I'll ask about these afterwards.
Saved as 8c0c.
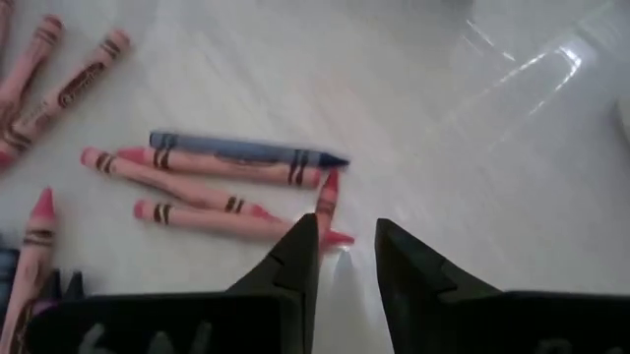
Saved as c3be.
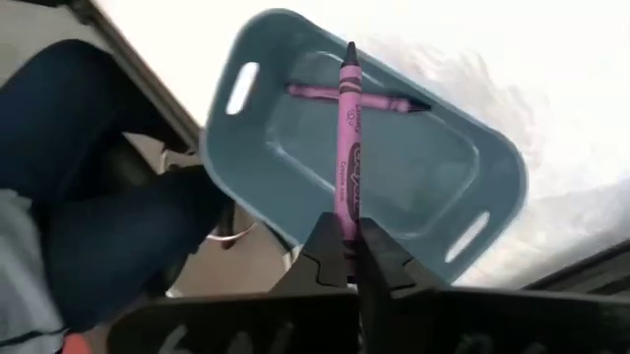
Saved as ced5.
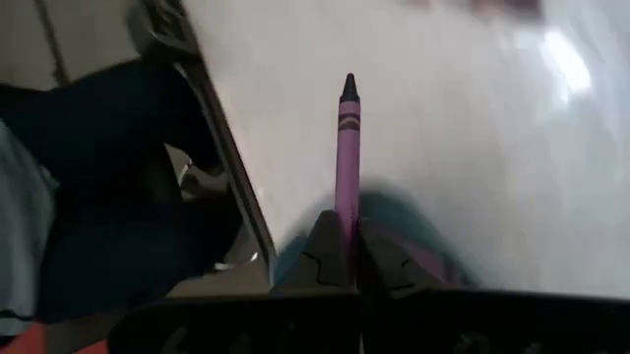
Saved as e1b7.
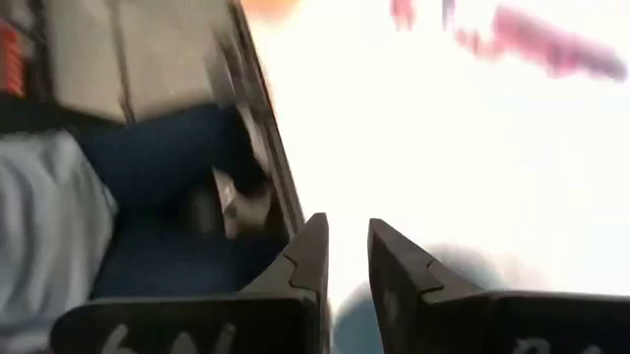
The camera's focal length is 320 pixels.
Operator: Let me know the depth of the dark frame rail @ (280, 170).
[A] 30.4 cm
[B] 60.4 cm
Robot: A
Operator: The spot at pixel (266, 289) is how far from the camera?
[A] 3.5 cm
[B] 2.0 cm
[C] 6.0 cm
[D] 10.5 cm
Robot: C
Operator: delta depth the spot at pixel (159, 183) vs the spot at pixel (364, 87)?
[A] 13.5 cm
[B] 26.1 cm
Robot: B
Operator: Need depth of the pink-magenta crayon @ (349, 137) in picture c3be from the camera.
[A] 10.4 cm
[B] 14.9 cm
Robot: A
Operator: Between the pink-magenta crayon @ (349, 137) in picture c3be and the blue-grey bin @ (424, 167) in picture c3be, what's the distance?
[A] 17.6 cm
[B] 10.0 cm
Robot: B
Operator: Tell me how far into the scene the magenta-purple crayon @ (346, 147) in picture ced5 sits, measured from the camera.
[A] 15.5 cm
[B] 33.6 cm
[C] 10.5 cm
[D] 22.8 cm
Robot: C
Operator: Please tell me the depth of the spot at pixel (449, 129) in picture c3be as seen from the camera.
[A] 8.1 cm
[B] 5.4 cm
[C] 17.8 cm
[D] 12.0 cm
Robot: C
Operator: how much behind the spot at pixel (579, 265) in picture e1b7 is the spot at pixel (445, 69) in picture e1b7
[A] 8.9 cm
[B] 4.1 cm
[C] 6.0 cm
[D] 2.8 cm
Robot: C
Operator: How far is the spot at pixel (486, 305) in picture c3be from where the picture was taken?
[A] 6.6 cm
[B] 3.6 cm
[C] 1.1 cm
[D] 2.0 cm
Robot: B
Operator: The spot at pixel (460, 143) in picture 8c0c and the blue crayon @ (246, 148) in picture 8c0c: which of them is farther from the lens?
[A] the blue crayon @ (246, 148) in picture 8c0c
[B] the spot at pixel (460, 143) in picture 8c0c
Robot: B
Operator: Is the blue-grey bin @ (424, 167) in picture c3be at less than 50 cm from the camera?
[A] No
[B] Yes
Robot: B
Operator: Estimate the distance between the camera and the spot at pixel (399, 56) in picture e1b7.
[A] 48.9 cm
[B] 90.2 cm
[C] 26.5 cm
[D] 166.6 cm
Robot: C
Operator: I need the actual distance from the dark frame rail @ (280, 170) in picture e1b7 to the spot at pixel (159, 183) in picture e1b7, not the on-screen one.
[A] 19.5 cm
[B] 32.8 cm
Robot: B
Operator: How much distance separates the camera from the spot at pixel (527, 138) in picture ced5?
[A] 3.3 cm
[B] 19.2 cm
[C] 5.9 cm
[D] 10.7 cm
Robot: B
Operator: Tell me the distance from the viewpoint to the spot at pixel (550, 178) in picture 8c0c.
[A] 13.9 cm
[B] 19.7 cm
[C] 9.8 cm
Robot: B
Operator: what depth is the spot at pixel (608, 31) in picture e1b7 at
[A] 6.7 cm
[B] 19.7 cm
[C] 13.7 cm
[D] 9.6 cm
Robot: B
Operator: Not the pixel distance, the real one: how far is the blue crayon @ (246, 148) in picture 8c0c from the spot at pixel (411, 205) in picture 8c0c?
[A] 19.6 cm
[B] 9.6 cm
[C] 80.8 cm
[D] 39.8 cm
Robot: B
